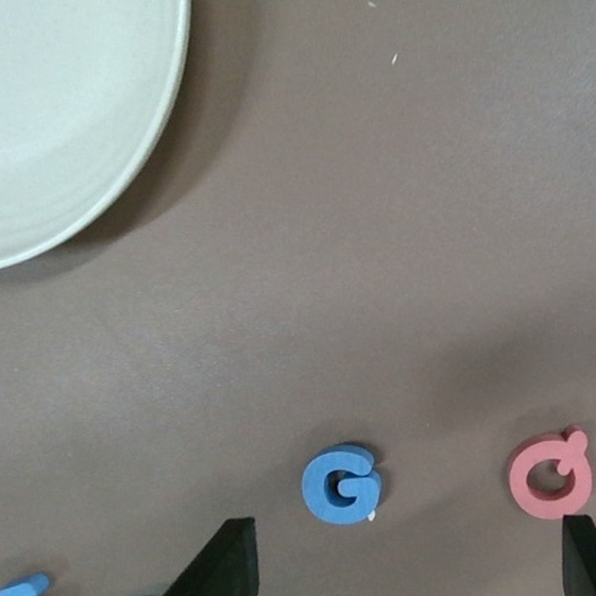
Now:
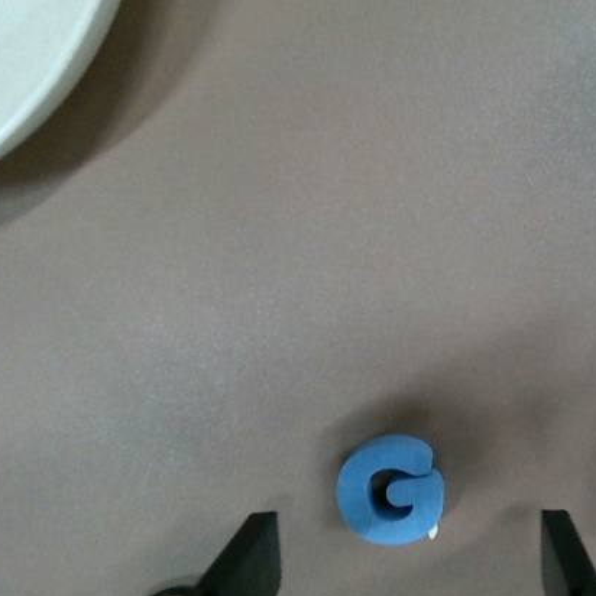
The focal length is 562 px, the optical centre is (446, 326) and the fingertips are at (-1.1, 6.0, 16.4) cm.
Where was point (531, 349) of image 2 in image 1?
[450, 386]
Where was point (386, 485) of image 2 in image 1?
[338, 481]
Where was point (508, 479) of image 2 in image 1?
[427, 480]
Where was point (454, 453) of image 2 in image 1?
[390, 459]
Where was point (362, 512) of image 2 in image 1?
[319, 500]
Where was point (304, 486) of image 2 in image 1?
[278, 478]
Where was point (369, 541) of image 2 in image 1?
[324, 521]
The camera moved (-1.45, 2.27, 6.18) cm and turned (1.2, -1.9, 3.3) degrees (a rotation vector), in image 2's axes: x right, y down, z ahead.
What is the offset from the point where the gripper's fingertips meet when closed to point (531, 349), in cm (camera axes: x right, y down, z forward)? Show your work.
Same point in image 1: (450, 386)
Lens distortion: small
Without the rotation = (450, 386) rotated by (-1.2, 1.9, -3.3) degrees = (472, 397)
Parallax in x = 472 − 531 = -59 px
Pixels from centre = 472 − 446 = 26 px
Depth = (focal length × move right − pixels from centre × move ahead) ÷ parallax = (562 × (-1.45) − 26 × 6.18) ÷ (-59) = (-814.9 − 160.68) ÷ (-59) = -975.58 ÷ (-59) = 16.5 cm
Right of the camera = (x − centre x) × depth ÷ focal length = (531 − 446) × 16.5 ÷ 562 = 2.5 cm
Down from the camera = (y − centre y) × depth ÷ focal length = (349 − 326) × 16.5 ÷ 562 = 0.7 cm
From the fingertips = (right, down, depth) − fingertips = (2.5, 0.7, 16.5) − (-1.1, 6.0, 16.4) = (3.6, -5.3, 0.1) cm
Would closing now pinch that exact spot? no
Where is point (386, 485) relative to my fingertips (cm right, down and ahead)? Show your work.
Same point in image 1: (338, 481)
Lens distortion: small
Without the rotation = (338, 481) rotated by (-1.2, 1.9, -3.3) degrees = (366, 498)
Parallax in x = 366 − 386 = -20 px
Pixels from centre = 366 − 446 = -80 px
Depth = (focal length × move right − pixels from centre × move ahead) ÷ parallax = (562 × (-1.45) − (-80) × 6.18) ÷ (-20) = (-814.9 − (-494.4)) ÷ (-20) = -320.5 ÷ (-20) = 16.0 cm
Right of the camera = (x − centre x) × depth ÷ focal length = (386 − 446) × 16.0 ÷ 562 = -1.7 cm
Down from the camera = (y − centre y) × depth ÷ focal length = (485 − 326) × 16.0 ÷ 562 = 4.5 cm
From the fingertips = (right, down, depth) − fingertips = (-1.7, 4.5, 16.0) − (-1.1, 6.0, 16.4) = (-0.6, -1.5, -0.4) cm
Would closing now pinch that exact spot? maybe
